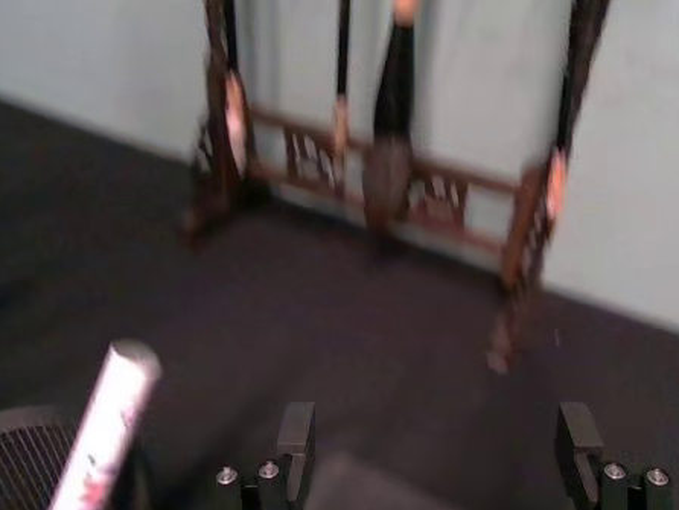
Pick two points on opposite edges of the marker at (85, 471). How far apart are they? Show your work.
True size ≈ 1.7 cm
Edges: (66, 464), (114, 483)
Size in the image = √((114 - 66)² + (483 - 464)²) = 52 px
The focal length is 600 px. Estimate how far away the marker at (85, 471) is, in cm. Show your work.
Distance from the camera = focal length × true size / size in the image = 600 × 1.7 / 52 = 19.6 cm
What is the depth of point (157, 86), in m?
0.556
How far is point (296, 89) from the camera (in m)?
0.486
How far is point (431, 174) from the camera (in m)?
0.395
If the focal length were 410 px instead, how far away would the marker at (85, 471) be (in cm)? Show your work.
Distance from the camera = focal length × true size / size in the image = 410 × 1.7 / 52 = 13.4 cm
